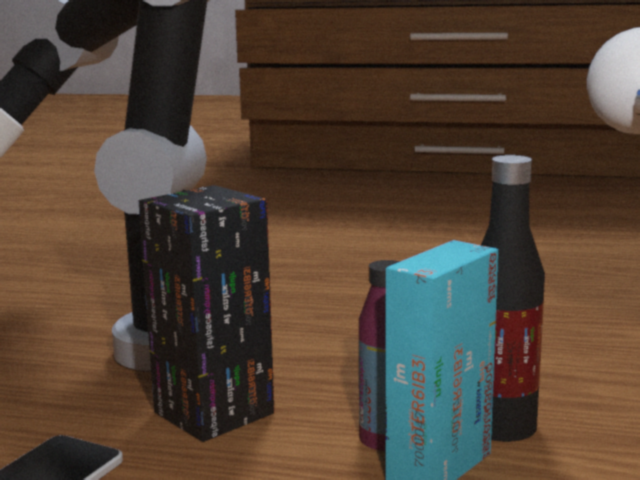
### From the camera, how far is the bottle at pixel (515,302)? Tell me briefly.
Depth: 72.3 cm.

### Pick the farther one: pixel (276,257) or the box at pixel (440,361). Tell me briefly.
Pixel (276,257) is more distant.

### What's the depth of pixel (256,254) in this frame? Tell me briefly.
76.3 cm from the camera.

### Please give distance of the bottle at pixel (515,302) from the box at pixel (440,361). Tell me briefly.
10.5 cm or so.

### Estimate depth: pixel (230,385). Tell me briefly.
It's 77.2 cm away.

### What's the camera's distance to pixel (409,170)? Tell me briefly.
The depth is 177.4 cm.

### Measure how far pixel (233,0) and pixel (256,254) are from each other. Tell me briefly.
Estimated: 233.8 cm.

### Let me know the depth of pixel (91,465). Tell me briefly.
71.6 cm or so.

